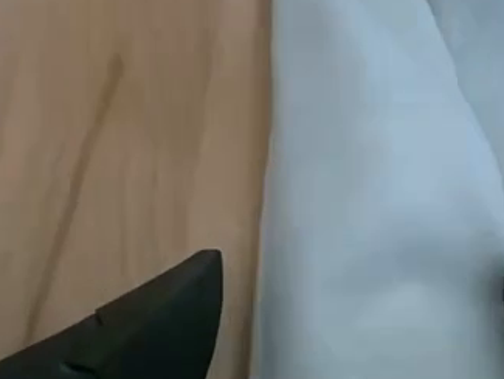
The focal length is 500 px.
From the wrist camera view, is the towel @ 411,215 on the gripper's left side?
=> no
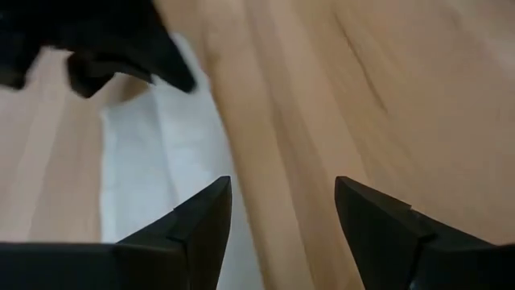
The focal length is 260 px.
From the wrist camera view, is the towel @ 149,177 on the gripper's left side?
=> yes
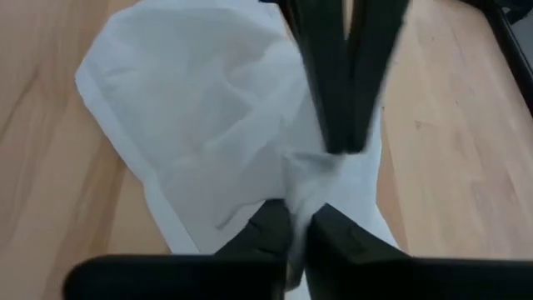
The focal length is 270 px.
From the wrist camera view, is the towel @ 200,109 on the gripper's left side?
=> yes
